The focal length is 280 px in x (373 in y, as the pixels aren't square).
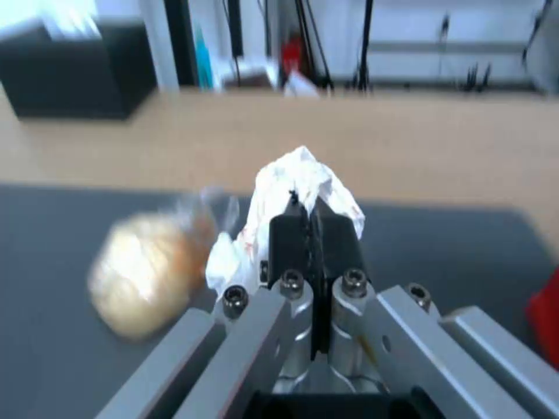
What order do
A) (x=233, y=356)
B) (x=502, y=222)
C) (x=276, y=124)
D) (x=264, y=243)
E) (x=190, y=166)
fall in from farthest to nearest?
(x=276, y=124) > (x=190, y=166) > (x=502, y=222) > (x=264, y=243) > (x=233, y=356)

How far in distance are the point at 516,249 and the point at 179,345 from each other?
0.36 m

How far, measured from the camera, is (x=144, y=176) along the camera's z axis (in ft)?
1.32

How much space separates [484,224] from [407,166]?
11.6 cm

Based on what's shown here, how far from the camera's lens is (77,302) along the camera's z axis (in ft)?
0.88

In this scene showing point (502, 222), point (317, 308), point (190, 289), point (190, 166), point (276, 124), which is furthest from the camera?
point (276, 124)

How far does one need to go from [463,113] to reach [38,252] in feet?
2.20

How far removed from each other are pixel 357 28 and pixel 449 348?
2831 mm

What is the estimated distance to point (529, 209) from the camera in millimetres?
344

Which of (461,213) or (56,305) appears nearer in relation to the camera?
(56,305)

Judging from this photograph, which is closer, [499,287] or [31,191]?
[499,287]

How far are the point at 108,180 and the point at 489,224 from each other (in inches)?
19.41

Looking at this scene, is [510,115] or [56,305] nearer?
[56,305]

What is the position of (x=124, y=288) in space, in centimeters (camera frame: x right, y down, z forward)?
(-11.9, 4.6, 21.5)

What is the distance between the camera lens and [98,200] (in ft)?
1.21

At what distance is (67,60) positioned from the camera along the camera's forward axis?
17.76 inches

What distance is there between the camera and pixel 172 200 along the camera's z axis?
36.3 cm

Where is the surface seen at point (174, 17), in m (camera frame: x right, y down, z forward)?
(-0.249, -0.335, 0.662)

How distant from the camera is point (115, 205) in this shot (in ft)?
1.18

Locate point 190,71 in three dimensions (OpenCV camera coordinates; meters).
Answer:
(-0.230, -0.263, 0.726)

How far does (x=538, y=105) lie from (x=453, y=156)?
0.27 m

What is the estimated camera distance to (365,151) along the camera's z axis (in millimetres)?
437

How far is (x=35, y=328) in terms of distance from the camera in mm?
250
